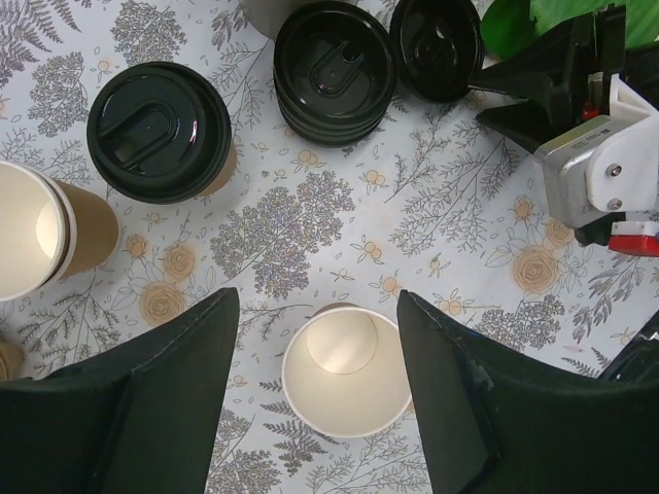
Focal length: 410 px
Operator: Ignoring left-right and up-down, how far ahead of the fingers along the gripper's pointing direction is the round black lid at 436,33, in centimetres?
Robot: about 26.2cm
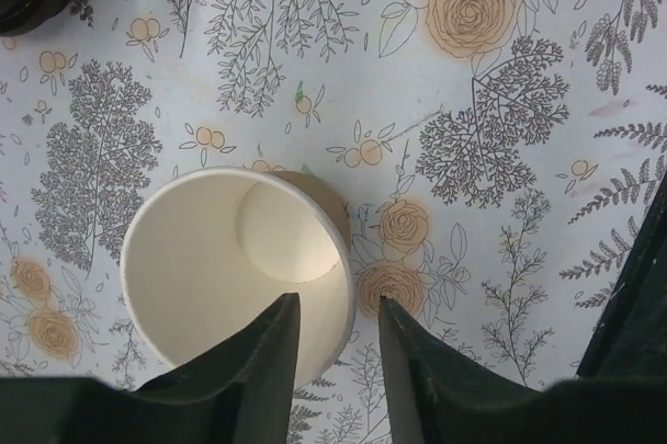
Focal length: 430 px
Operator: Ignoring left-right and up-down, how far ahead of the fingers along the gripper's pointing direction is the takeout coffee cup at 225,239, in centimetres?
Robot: about 6.6cm
